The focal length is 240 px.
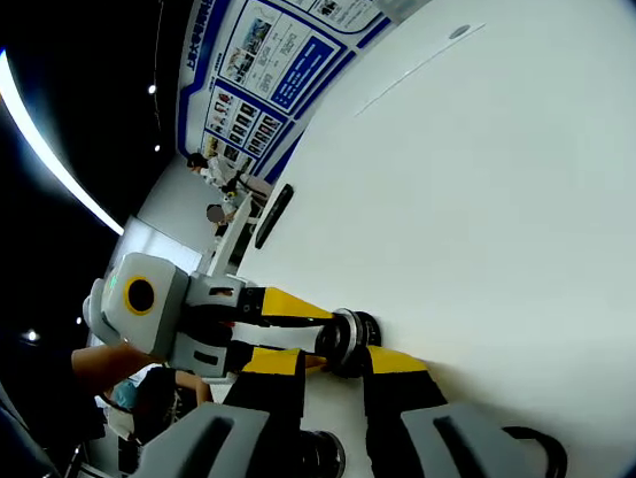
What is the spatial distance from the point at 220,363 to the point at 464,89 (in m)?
0.29

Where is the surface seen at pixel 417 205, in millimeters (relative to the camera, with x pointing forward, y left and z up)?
(155, -68, 23)

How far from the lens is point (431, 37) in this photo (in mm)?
278

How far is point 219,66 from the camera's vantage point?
6.518 ft

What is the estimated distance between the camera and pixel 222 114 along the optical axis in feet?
8.74

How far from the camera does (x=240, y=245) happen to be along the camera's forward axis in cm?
242.6

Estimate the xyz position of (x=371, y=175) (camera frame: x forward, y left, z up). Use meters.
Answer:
(0.238, -0.054, 0.065)

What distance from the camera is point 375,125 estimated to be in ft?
0.96

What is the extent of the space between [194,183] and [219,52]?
2.59m

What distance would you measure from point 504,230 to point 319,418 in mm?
160

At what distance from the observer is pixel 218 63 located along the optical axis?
6.432ft

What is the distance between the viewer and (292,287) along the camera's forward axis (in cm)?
27.6

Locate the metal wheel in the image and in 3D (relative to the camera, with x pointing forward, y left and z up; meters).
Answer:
(353, 342), at (0.120, -0.018, -0.055)

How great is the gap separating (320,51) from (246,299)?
2.27 meters

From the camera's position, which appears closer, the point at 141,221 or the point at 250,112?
the point at 250,112

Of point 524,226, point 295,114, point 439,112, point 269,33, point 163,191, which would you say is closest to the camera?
point 524,226

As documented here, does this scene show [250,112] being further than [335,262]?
Yes

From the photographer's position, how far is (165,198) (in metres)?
3.71
